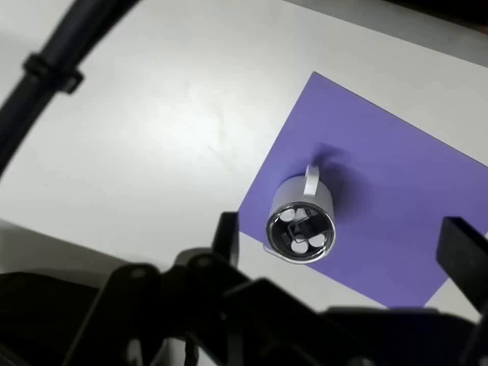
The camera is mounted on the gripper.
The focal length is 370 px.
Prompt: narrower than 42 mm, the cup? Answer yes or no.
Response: No.

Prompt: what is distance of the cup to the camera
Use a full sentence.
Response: Looking through the camera, the cup is about 461 mm away.

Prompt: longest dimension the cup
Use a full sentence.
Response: A ruler laid along the cup would read about 126 mm.

